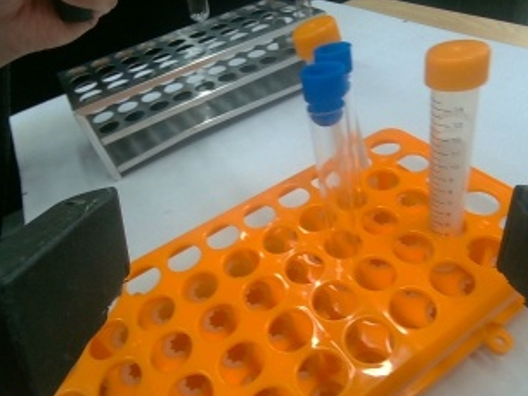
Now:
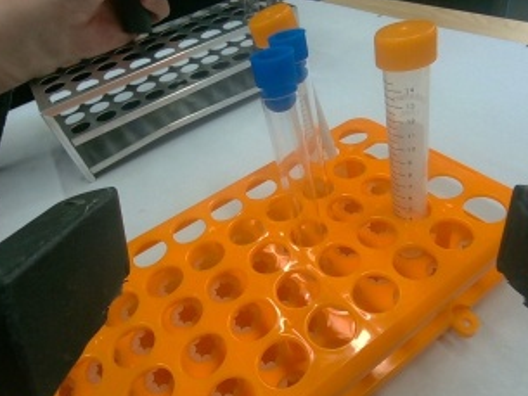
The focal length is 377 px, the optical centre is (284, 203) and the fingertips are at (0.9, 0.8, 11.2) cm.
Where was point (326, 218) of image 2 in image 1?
[361, 230]
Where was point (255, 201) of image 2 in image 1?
[287, 209]
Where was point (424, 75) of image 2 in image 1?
[474, 95]
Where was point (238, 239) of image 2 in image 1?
[271, 247]
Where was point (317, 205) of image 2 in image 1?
[353, 217]
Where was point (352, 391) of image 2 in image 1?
out of view
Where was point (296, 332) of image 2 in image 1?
[335, 345]
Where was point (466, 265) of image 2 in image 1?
[502, 284]
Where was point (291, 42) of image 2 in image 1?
[338, 57]
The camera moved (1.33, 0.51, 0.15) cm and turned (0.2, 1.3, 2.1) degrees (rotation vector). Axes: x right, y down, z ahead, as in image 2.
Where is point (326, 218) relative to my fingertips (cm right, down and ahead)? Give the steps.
Same point in image 1: (361, 230)
Lens distortion: small
With the camera's turn undone = (361, 230) rotated by (-0.2, -1.3, -2.1) degrees = (353, 229)
Disparity in x = 353 - 326 = 27 px
Pixels from centre = 353 - 284 = 69 px
Depth = (focal length × move right - pixels from centre × move ahead) / disparity = (377 × 1.33 - 69 × 0.15) / 27 = (501.41 - 10.35) / 27 = 491.06 / 27 = 18.2 cm
Right of the camera = (x - centre x) × depth / focal length = (326 - 284) × 18.2 / 377 = 2.0 cm
Down from the camera = (y - centre y) × depth / focal length = (218 - 203) × 18.2 / 377 = 0.7 cm
From the fingertips = (right, down, depth) - fingertips = (2.0, 0.7, 18.2) - (0.9, 0.8, 11.2) = (1.1, -0.1, 7.0) cm
If I closed now, would that point be between the fingertips? no
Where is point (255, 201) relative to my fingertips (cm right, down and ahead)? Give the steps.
Same point in image 1: (287, 209)
Lens distortion: small
With the camera's turn undone = (287, 209) rotated by (-0.2, -1.3, -2.1) degrees = (279, 210)
Disparity in x = 279 - 255 = 24 px
Pixels from centre = 279 - 284 = -5 px
Depth = (focal length × move right - pixels from centre × move ahead) / disparity = (377 × 1.33 - (-5) × 0.15) / 24 = (501.41 - (-0.75)) / 24 = 502.16 / 24 = 20.9 cm
Right of the camera = (x - centre x) × depth / focal length = (255 - 284) × 20.9 / 377 = -1.6 cm
Down from the camera = (y - centre y) × depth / focal length = (201 - 203) × 20.9 / 377 = -0.1 cm
From the fingertips = (right, down, depth) - fingertips = (-1.6, -0.1, 20.9) - (0.9, 0.8, 11.2) = (-2.5, -0.9, 9.7) cm
If I closed now, would that point be between the fingertips? no
